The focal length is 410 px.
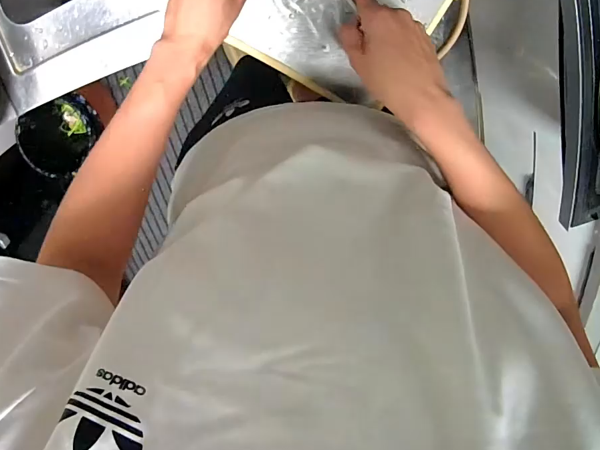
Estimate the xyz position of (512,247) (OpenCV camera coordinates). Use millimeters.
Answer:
(170, 19, 295)

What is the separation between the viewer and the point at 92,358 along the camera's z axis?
6.93 inches

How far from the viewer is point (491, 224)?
0.300 m

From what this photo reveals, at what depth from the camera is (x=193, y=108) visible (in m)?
0.590

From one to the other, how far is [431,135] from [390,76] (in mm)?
57

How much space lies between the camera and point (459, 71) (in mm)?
1264

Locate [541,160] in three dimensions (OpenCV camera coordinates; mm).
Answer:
(677, -166, 991)

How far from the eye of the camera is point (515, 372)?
183 mm

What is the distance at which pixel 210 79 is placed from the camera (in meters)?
0.574

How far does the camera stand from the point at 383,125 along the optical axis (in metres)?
0.358

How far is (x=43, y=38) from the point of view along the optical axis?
1.293 ft

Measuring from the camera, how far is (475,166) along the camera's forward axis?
0.304m

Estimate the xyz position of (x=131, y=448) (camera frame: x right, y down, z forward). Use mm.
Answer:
(-66, 95, 143)
